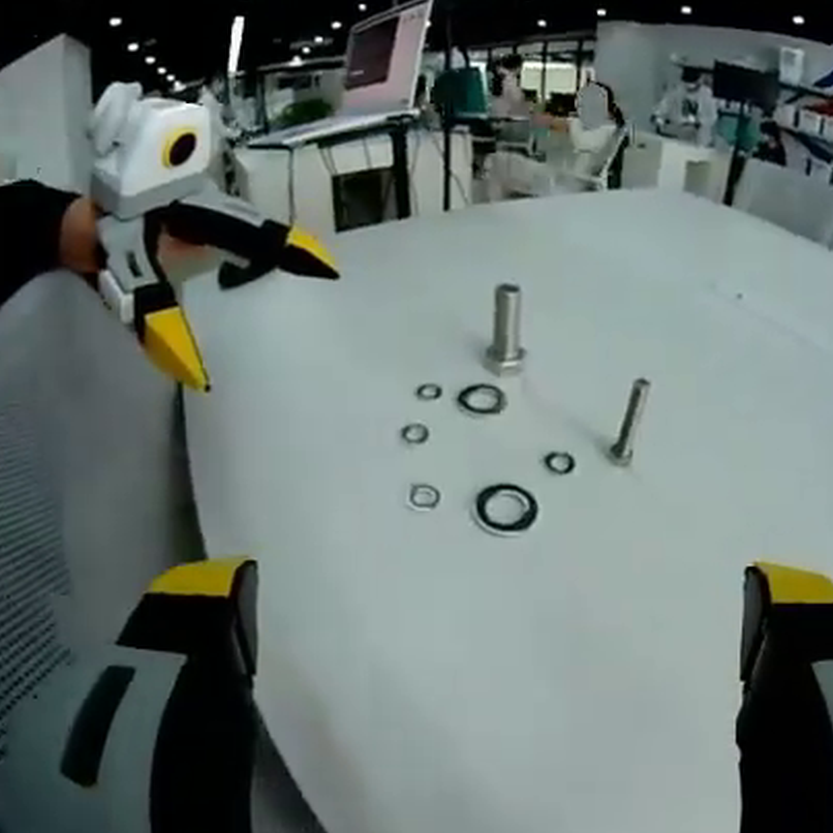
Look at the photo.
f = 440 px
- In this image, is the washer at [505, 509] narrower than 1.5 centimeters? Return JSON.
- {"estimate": false}
